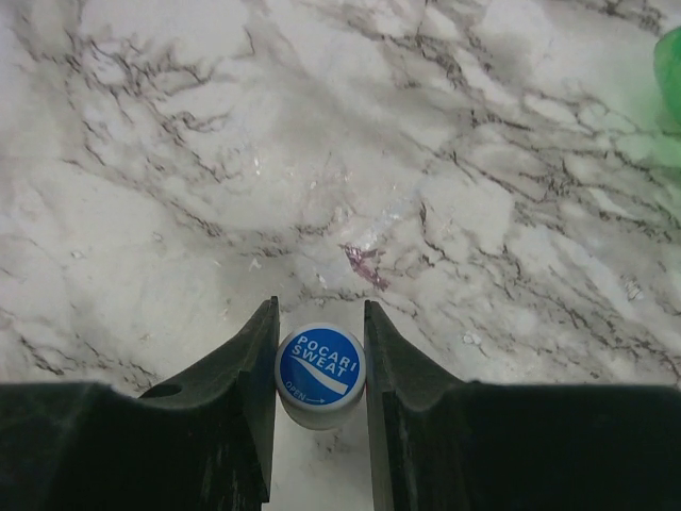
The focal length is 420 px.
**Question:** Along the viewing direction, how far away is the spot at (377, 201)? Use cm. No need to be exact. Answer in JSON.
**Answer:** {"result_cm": 19}

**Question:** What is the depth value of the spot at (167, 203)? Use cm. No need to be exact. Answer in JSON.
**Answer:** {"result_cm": 21}

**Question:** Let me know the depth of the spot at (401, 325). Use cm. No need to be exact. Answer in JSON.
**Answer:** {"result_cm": 18}

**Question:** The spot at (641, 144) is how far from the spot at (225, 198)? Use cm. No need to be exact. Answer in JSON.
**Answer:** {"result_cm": 19}

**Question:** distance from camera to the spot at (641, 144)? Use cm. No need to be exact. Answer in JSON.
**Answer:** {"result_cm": 18}

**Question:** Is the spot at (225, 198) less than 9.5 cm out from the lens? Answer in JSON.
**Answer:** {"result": false}

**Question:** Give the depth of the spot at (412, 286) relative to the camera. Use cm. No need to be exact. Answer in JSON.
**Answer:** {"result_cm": 18}

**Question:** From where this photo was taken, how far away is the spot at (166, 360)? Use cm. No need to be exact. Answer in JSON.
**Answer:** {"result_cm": 19}

